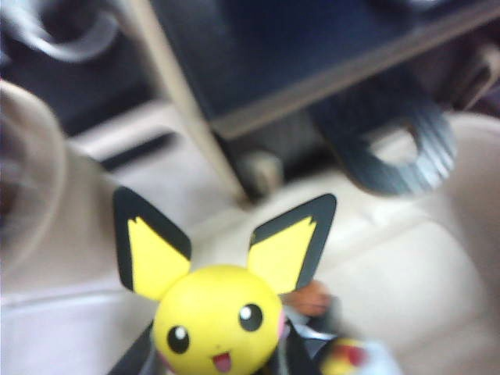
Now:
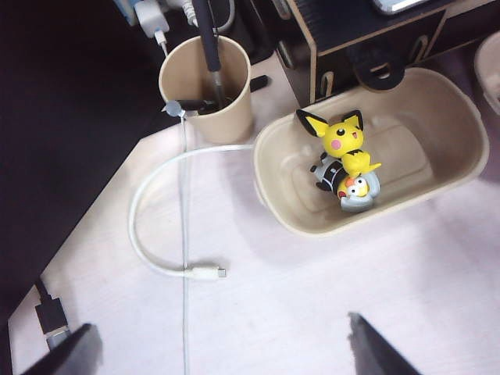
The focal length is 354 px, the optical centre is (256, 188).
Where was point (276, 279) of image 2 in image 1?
out of view
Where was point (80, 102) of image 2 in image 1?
out of view
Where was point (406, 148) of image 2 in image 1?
[447, 271]
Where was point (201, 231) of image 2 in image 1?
out of view
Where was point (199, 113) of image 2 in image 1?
out of view
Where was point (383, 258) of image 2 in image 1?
out of view
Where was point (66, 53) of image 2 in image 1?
out of view
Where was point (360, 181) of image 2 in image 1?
out of view
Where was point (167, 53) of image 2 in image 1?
out of view
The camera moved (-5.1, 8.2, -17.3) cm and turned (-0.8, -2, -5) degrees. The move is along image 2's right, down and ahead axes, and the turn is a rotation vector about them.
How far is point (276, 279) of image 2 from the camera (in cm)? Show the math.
Match in image 1: out of view, so can't triangulate
Depth by eye: about 32.3 cm
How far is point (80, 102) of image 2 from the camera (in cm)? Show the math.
Match in image 1: out of view, so can't triangulate
Depth by eye: about 25.0 cm
